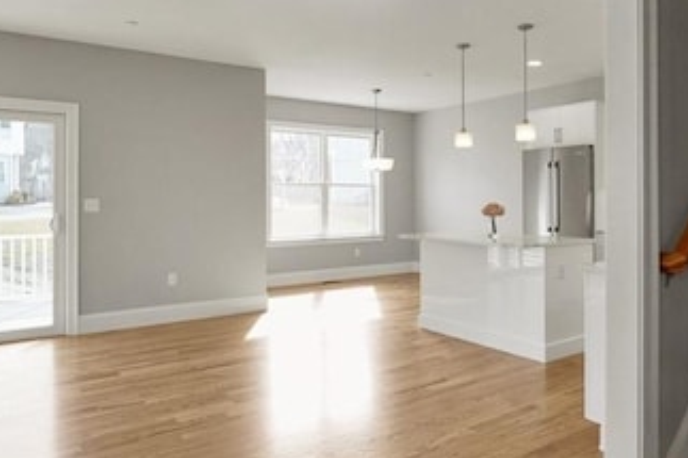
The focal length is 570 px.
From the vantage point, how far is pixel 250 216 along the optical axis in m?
6.68

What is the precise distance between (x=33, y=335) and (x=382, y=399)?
365 centimetres

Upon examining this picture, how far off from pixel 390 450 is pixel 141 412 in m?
1.62

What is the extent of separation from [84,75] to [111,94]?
28cm

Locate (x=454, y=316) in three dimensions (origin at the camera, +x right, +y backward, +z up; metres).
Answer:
(1.06, -5.19, -0.80)

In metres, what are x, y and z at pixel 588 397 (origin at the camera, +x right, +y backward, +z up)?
(1.32, -2.91, -0.90)

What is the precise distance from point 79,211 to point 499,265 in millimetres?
3923

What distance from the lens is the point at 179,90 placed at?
244 inches

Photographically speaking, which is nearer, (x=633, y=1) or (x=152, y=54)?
(x=633, y=1)

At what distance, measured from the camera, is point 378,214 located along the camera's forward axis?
9.42 metres

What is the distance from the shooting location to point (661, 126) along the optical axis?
5.82ft

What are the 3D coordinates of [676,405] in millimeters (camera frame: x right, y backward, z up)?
(1175, -1872, -623)

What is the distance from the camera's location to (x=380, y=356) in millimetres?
4632

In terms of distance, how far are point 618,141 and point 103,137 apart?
17.0ft

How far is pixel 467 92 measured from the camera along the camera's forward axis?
7.66 metres

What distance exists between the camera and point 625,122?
178 cm

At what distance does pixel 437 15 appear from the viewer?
4.44m

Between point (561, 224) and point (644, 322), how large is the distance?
562 centimetres

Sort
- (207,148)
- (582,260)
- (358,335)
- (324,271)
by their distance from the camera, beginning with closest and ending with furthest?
(582,260) → (358,335) → (207,148) → (324,271)

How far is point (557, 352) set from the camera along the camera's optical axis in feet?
14.1

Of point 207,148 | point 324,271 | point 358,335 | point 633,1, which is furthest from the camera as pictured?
point 324,271

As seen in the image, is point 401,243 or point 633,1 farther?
point 401,243

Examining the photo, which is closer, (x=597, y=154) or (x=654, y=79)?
(x=654, y=79)
